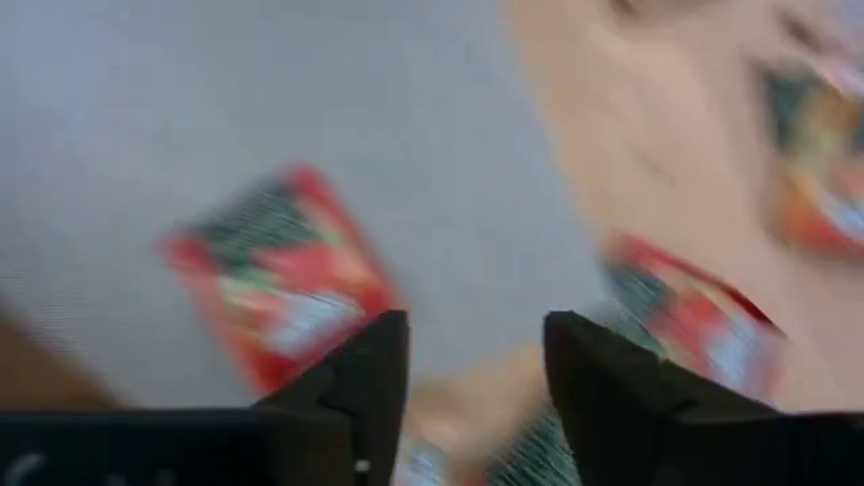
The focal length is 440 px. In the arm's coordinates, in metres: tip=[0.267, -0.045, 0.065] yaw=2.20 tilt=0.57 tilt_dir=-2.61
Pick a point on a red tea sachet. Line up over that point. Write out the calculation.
Red tea sachet: at (281, 289)
Where the gripper would land: (448, 328)
Offset right in the image ~ -0.067 m
Offset up in the image ~ 0.014 m
Image right, in the arm's axes = (cos(yaw), sin(yaw)) = (cos(2.20), sin(2.20)) = (-0.589, 0.808)
Image up, in the arm's axes = (-sin(yaw), cos(yaw)) = (-0.808, -0.589)
Move = offset right * image right + offset up * image up = -0.067 * (-0.589, 0.808) + 0.014 * (-0.808, -0.589) = (0.028, -0.062) m
New position = tip + move = (0.267, -0.045) + (0.028, -0.062) = (0.295, -0.107) m
Length of the move = sqrt(0.028**2 + (-0.062)**2) = 0.068 m
Lined up before moving (within 0.02 m)? 0.068 >= 0.02, so no
